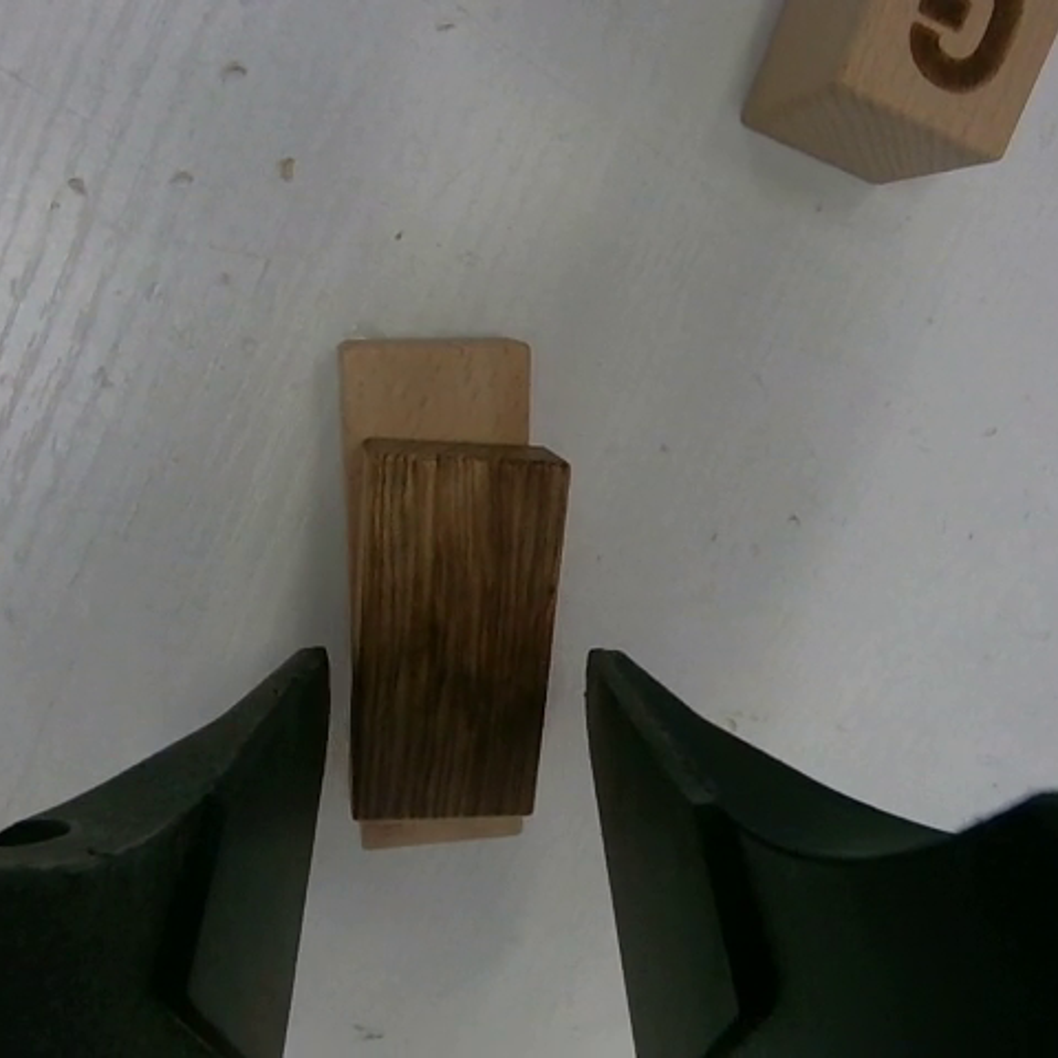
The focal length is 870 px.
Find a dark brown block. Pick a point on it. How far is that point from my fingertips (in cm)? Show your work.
Where the fingertips would meet: at (463, 647), depth ~ 14.9 cm
Dark brown block: at (461, 519), depth ~ 12.8 cm
Forward = object depth - fingertip depth = 12.8 - 14.9 = -2.1 cm
Right of the fingertips ~ 0.0 cm
Down from the fingertips ~ -2.1 cm
Total distance = sqrt(forward**2 + right**2 + down**2) = sqrt((-2.1)**2 + 0.0**2 + (-2.1)**2) = 3.0 cm
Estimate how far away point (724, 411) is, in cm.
16.0
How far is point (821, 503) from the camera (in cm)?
16.9
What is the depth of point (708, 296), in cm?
15.4
